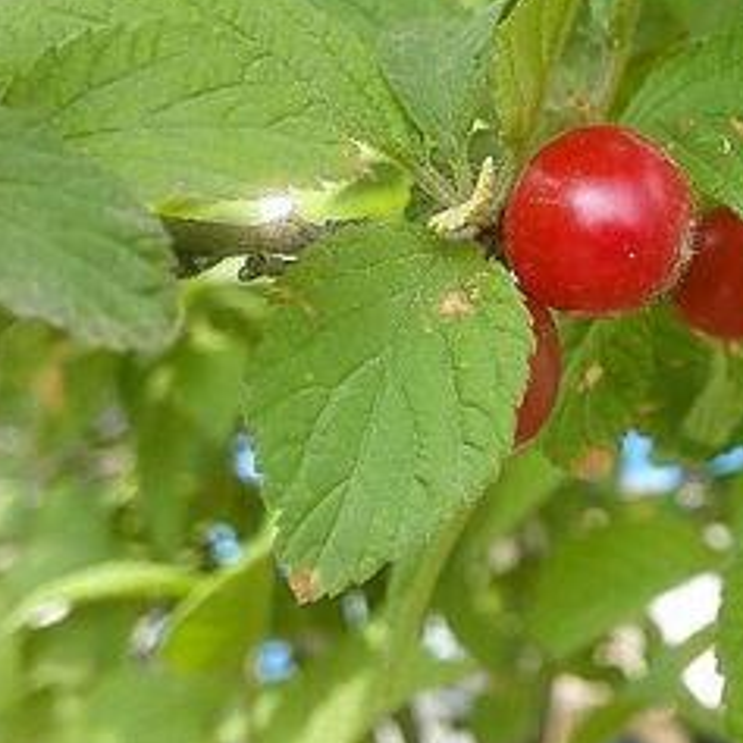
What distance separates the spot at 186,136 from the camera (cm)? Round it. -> 20 cm
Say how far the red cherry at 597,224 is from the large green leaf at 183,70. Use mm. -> 29 mm
